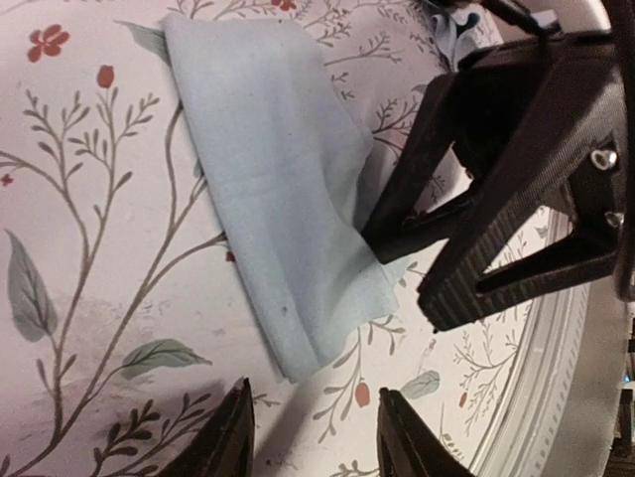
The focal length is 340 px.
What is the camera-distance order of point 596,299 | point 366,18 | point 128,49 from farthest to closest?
point 596,299
point 366,18
point 128,49

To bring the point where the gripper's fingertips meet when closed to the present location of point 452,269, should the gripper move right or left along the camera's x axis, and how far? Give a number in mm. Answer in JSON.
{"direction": "right", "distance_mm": 34}

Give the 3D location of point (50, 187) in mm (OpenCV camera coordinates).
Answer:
(-77, -14, 78)

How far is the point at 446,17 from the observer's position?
0.189 m

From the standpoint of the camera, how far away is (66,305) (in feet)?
0.249

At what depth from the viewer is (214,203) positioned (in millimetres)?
104

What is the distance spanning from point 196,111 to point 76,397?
0.096m

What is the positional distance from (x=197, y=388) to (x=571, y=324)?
316mm

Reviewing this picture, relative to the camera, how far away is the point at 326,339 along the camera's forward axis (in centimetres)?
11.5

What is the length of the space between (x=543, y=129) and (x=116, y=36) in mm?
137

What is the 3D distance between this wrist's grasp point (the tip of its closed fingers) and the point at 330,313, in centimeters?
3.4

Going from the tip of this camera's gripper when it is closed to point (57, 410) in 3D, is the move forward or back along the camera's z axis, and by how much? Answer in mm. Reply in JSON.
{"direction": "back", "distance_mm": 26}

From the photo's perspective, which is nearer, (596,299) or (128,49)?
(128,49)

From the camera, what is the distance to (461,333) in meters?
0.155

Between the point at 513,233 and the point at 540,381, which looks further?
the point at 540,381

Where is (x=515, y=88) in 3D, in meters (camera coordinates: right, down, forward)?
(0.068, -0.049, 0.094)

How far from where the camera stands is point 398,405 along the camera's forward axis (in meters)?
0.080

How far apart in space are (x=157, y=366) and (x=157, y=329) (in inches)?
0.43

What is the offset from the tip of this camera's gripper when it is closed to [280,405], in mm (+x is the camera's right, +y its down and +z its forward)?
(-12, 6, 9)

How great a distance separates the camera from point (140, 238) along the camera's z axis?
0.090m

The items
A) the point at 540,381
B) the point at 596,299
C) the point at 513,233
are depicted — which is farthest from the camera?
the point at 596,299

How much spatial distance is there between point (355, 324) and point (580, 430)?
0.367 m

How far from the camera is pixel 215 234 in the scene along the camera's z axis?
103 millimetres

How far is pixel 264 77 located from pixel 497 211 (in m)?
0.097

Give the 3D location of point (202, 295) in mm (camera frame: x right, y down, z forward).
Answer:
(-34, 19, 97)

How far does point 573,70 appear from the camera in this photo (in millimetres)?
63

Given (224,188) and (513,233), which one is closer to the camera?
(513,233)
